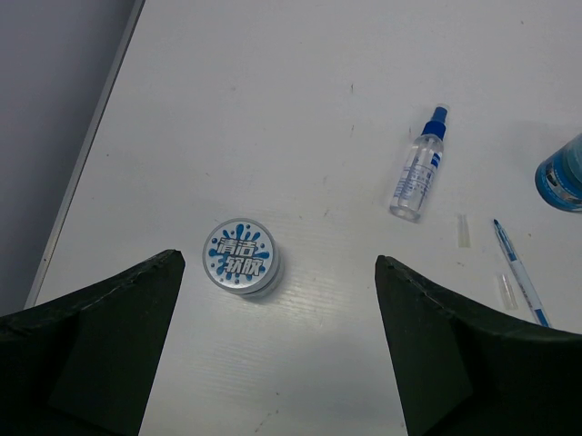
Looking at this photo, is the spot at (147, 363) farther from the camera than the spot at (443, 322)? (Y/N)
Y
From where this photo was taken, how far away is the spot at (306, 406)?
About 32.7 centimeters
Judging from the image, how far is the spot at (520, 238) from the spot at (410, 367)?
About 31.9 centimeters
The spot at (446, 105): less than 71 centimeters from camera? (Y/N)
Y
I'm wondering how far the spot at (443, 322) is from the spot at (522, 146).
About 38.5 centimeters
